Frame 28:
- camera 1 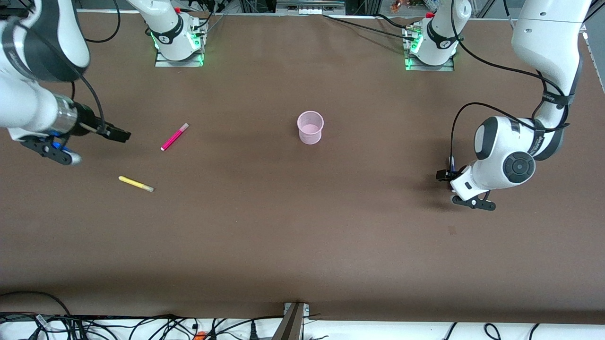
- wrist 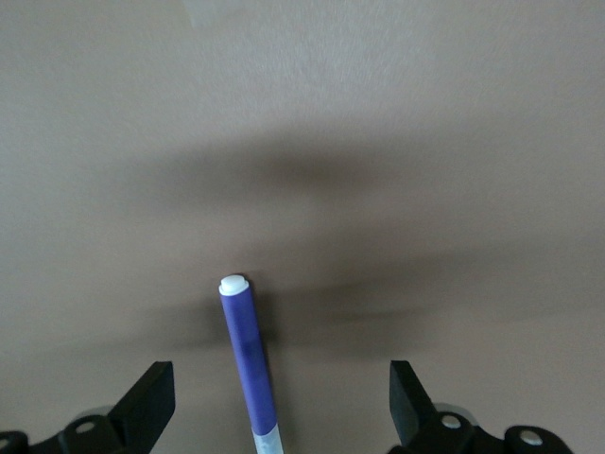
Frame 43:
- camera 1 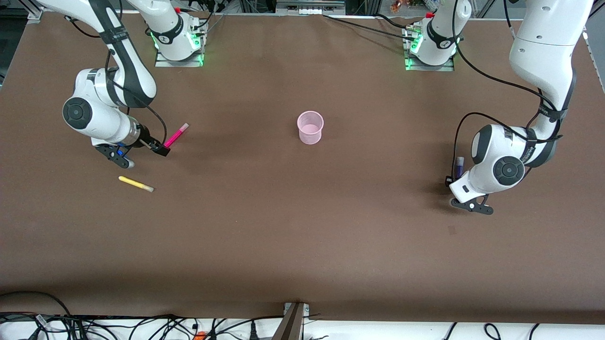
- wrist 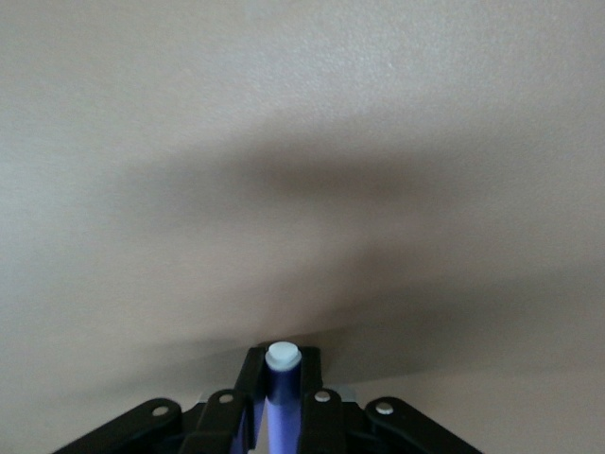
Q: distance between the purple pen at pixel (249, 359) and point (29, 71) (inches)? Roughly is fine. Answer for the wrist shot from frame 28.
7
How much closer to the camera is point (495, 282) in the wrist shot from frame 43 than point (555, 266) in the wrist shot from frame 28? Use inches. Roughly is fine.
2
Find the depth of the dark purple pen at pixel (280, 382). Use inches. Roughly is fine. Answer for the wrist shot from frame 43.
5
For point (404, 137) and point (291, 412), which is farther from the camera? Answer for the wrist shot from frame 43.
point (291, 412)
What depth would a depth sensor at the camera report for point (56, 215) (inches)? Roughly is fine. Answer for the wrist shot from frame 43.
5
